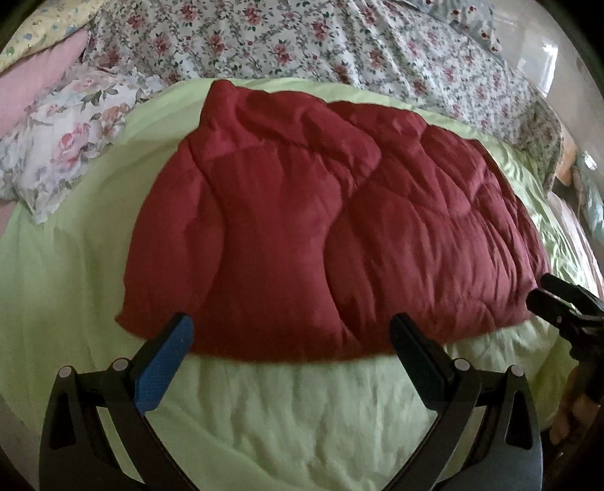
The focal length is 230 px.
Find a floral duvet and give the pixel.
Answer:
[302, 45]

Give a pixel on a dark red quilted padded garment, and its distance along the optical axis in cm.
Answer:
(321, 226), 14.7 cm

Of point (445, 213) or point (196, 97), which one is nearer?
point (445, 213)

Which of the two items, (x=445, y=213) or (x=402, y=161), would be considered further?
(x=402, y=161)

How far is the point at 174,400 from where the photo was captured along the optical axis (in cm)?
14.7

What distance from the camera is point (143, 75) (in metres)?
0.366

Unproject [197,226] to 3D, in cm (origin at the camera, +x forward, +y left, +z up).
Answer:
(14.3, 6.0, 1.3)

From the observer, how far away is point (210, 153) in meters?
0.173

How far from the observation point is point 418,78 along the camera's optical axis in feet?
1.313

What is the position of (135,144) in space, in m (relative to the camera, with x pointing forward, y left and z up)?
(0.314, 0.274, 0.181)

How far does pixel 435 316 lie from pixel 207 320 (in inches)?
5.73

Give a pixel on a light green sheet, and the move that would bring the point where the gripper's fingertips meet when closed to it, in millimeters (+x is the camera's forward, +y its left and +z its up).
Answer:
(283, 407), offset (29, 6, -98)

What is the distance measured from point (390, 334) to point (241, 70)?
1.857 feet

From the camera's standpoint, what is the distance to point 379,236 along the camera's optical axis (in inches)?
5.65

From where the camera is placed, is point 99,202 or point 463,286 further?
point 99,202

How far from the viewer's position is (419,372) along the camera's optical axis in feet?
0.235

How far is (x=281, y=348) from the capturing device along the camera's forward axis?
128 millimetres

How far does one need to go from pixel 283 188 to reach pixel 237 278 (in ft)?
0.230

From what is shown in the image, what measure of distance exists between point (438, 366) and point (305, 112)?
9.29 inches

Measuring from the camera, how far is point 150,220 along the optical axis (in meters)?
0.145
